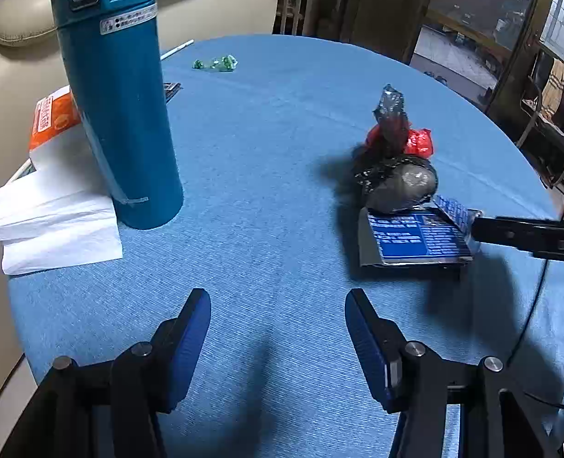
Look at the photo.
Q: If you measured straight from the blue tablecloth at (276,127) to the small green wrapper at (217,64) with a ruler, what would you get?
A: 22.3 centimeters
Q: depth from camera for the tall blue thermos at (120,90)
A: 13.2 centimeters
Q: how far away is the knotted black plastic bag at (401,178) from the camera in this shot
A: 20.2 centimeters
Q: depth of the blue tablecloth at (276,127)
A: 33.3 centimeters
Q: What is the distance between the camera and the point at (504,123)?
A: 188.0 centimeters
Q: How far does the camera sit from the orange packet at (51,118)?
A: 21.4 centimeters
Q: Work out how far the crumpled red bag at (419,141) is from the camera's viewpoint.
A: 27.1 centimeters
